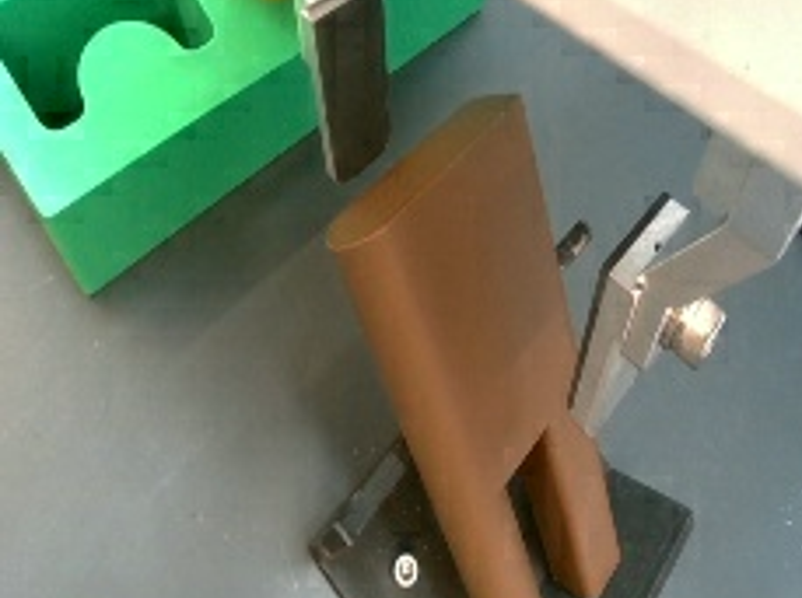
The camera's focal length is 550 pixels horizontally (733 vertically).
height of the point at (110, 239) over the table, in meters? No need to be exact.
0.02 m
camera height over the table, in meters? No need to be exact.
0.23 m
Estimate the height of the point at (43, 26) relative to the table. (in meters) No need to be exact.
0.04 m
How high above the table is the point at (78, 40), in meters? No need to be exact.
0.03 m
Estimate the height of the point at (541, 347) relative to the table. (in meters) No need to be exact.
0.08 m
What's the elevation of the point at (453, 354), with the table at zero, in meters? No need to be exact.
0.09 m
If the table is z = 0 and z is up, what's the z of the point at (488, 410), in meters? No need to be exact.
0.08 m
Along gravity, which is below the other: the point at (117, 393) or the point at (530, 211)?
the point at (117, 393)
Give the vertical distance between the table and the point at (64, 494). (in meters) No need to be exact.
0.00 m
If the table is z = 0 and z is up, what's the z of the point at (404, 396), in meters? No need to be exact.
0.09 m
